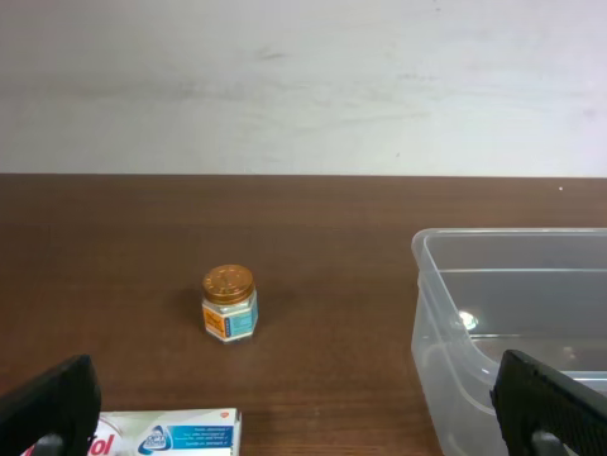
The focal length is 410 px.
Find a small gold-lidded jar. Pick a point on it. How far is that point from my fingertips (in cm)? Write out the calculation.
Where the fingertips would meet: at (297, 374), depth ≈ 9.5 cm
Small gold-lidded jar: at (228, 284), depth ≈ 32.5 cm
Forward = object depth - fingertip depth = 32.5 - 9.5 = 23.0 cm
Right of the fingertips ≈ -5.7 cm
Down from the fingertips ≈ 1.0 cm
Total distance = sqrt(forward^2 + right^2 + down^2) = sqrt(23.0^2 + (-5.7)^2 + 1.0^2) = 23.7 cm
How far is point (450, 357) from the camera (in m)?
0.231
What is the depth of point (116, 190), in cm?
58.6
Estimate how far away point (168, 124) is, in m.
0.600
